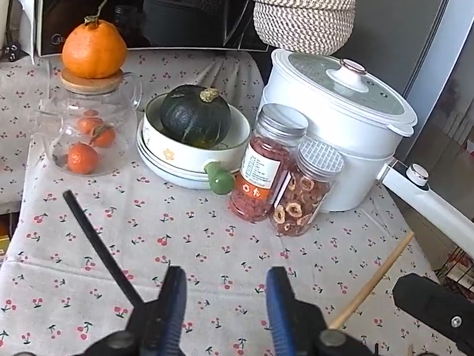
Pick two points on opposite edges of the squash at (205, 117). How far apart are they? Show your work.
Real span ≈ 9.7 cm
Edge pixels: (159, 110), (231, 122)
Span in the image = √((231 − 159)² + (122 − 110)²) = 73 px
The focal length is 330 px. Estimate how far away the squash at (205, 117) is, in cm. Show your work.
Depth = focal length × real span ÷ span in the image = 330 × 9.7 ÷ 73 = 43.8 cm
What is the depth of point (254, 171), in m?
0.387
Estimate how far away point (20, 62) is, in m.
0.439
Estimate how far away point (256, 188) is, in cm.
40.0
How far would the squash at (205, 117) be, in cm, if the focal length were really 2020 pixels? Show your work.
Depth = focal length × real span ÷ span in the image = 2020 × 9.7 ÷ 73 = 268.4 cm
